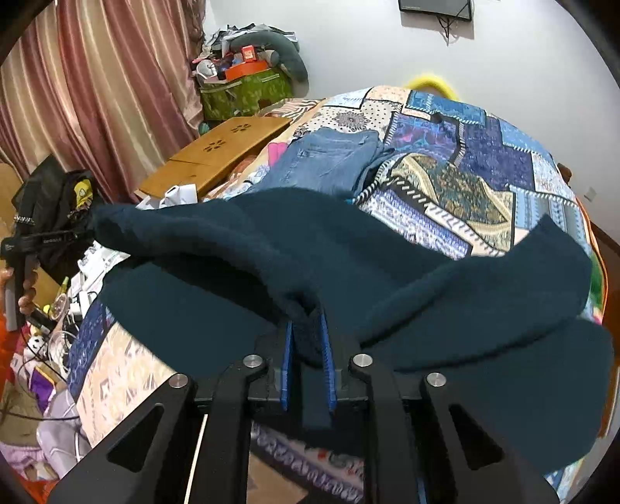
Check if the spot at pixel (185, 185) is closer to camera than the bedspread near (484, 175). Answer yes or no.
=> no
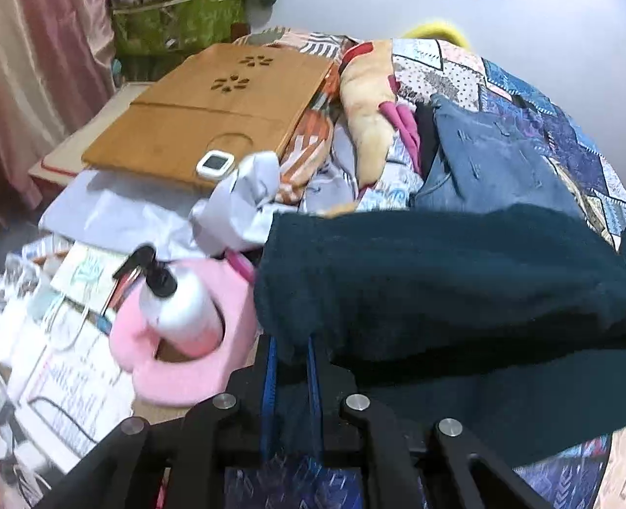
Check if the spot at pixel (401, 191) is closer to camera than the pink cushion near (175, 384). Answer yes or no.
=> no
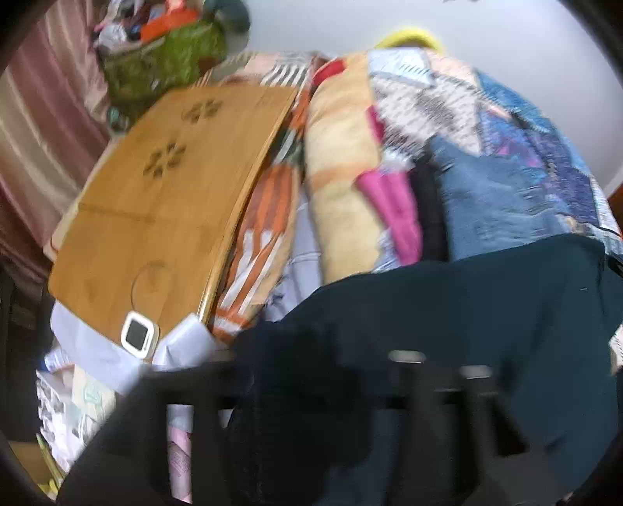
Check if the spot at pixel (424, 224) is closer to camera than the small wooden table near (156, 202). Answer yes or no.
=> yes
